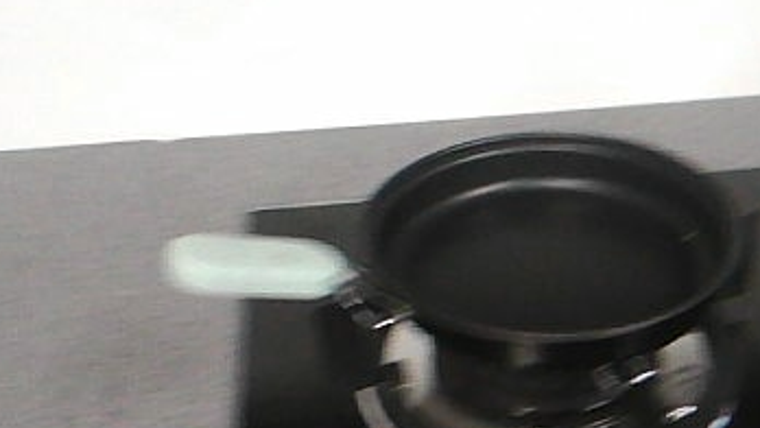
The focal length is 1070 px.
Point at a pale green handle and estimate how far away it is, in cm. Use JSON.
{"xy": [210, 265], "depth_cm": 38.6}
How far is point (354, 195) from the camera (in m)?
0.646
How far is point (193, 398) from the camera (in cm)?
50.9
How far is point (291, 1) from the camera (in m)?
0.658
